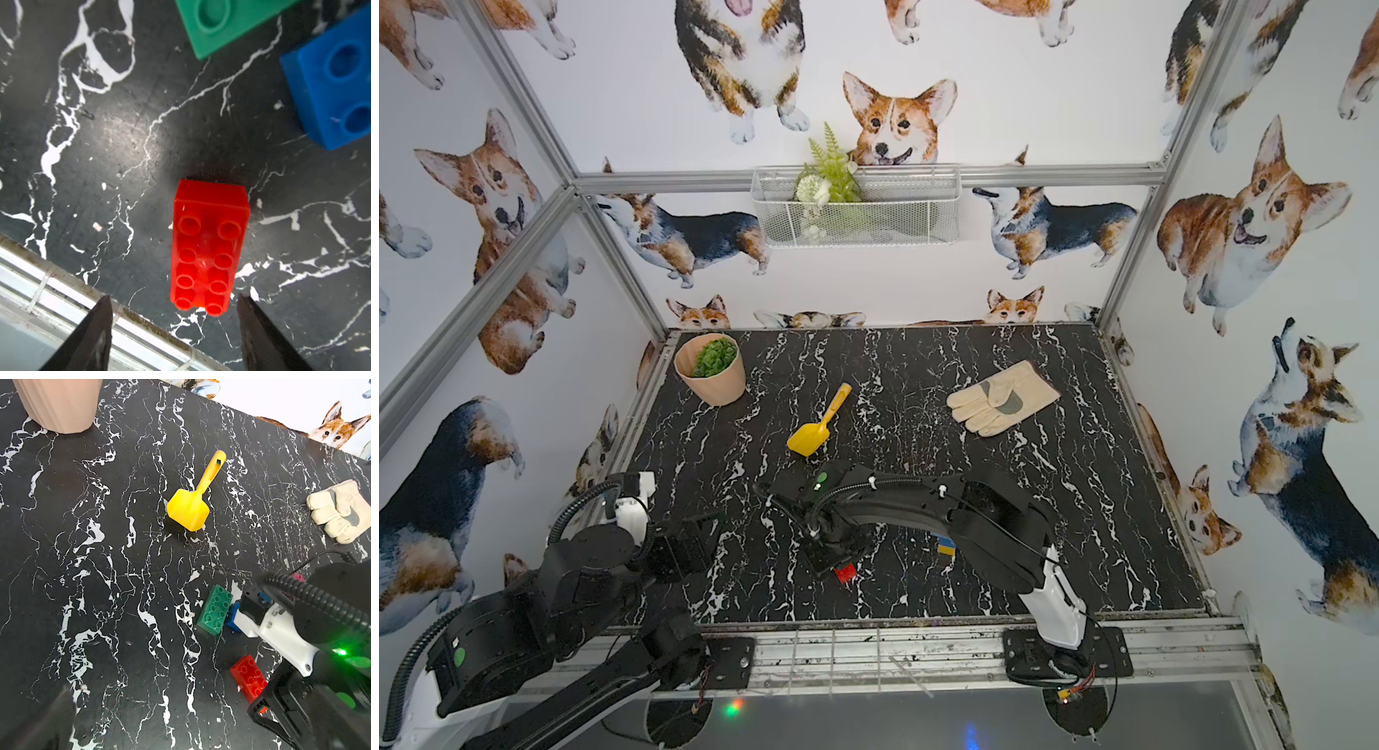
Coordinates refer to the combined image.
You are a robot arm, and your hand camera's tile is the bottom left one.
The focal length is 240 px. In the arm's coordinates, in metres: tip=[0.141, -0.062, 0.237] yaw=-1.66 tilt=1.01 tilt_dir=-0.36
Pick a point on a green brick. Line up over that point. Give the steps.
Green brick: pixel (214, 609)
Where the gripper would land: (116, 699)
Offset right in the picture ≈ 0.118 m
Offset up in the picture ≈ 0.108 m
Picture right, in the arm's axes = (cos(yaw), sin(yaw)) = (cos(-1.66), sin(-1.66)) = (-0.089, -0.996)
Picture up, in the arm's axes = (-sin(yaw), cos(yaw)) = (0.996, -0.089)
Move = offset right × picture right + offset up × picture up = 0.118 × (-0.089, -0.996) + 0.108 × (0.996, -0.089) = (0.097, -0.127) m
New position = tip + move = (0.141, -0.062) + (0.097, -0.127) = (0.238, -0.189) m
Distance to move = √(0.097² + (-0.127)²) = 0.160 m
Lined up already (within 0.02 m)? 0.160 ≥ 0.02, so no
